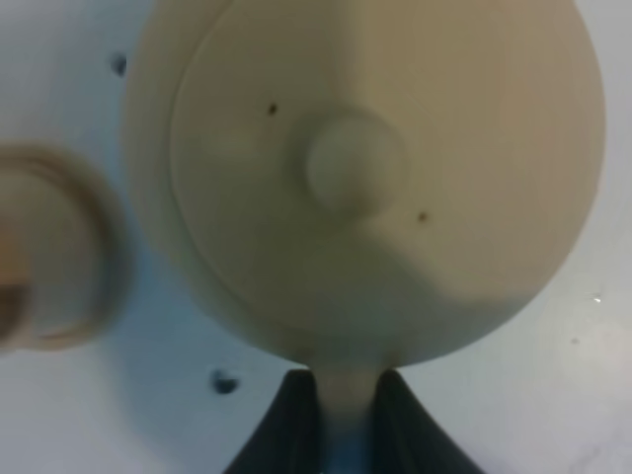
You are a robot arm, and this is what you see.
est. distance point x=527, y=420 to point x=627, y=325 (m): 0.05
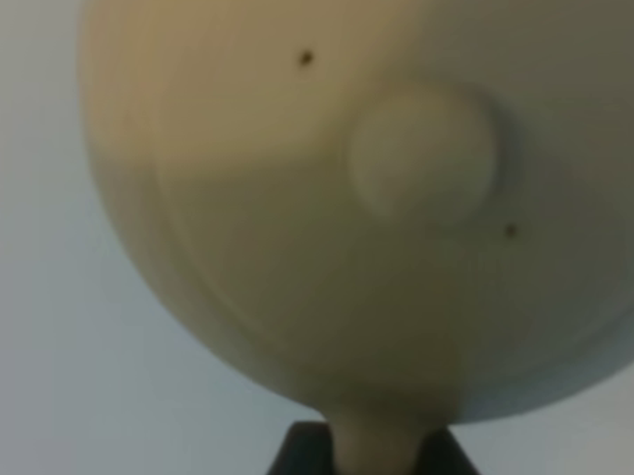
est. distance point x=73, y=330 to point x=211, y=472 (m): 0.06
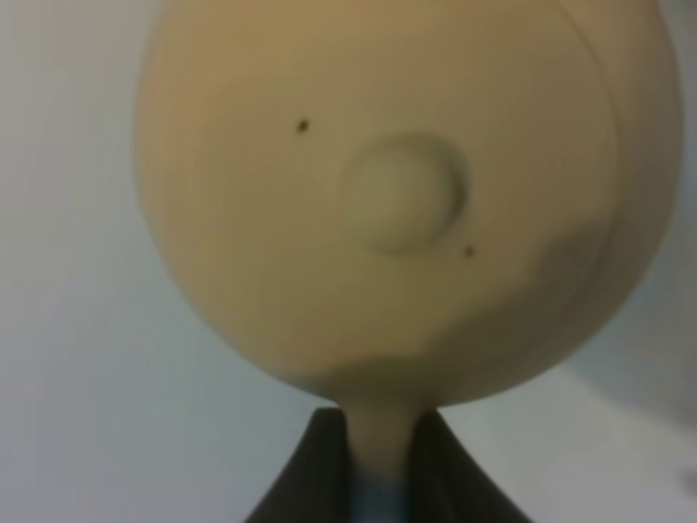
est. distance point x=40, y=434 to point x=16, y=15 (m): 0.14
